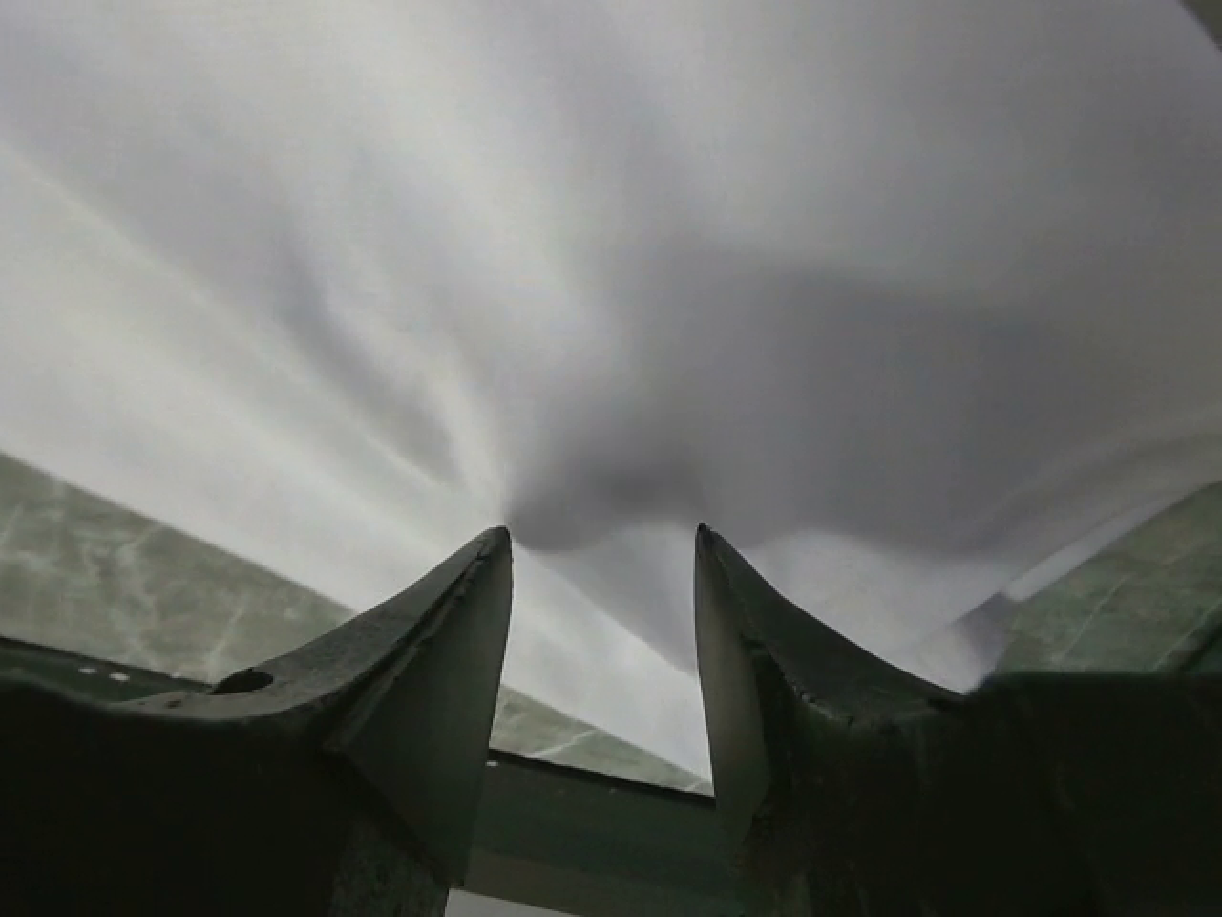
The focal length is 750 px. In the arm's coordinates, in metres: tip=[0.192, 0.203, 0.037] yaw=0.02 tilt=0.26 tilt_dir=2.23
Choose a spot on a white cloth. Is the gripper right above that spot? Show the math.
White cloth: pixel (842, 281)
Where the gripper would land: (619, 475)
Gap right in the picture ~ 0.040 m
Gap up in the picture ~ 0.049 m
Picture right, in the arm's axes = (cos(yaw), sin(yaw)) = (cos(0.02), sin(0.02)) = (1.000, 0.020)
Picture up, in the arm's axes = (-sin(yaw), cos(yaw)) = (-0.020, 1.000)
Move = gap right * picture right + gap up * picture up = 0.040 * (1.000, 0.020) + 0.049 * (-0.020, 1.000) = (0.039, 0.050) m
Target = tip + move = (0.192, 0.203) + (0.039, 0.050) = (0.231, 0.253) m
Distance to move = sqrt(0.039**2 + 0.050**2) = 0.063 m
Lined up (within 0.02 m)? 0.063 >= 0.02, so no
